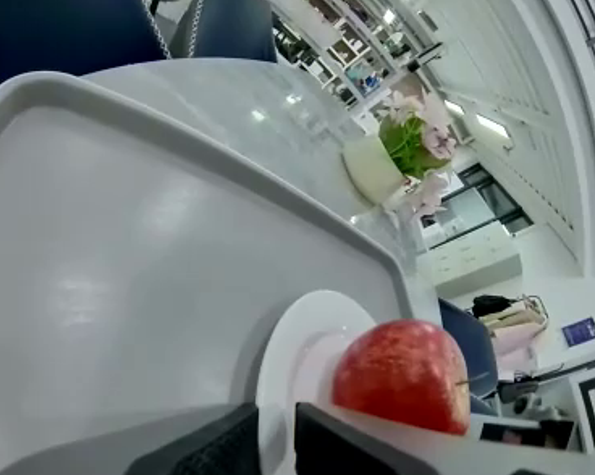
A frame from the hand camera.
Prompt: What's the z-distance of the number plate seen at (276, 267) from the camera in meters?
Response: I can't see the number plate here.

Prompt: how far is it the grey tray seen at (81, 252) to the spot at (477, 365)
(Unit: meters)
Response: Around 0.959m.

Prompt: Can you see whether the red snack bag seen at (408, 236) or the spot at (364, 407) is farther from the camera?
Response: I can't see the red snack bag here.

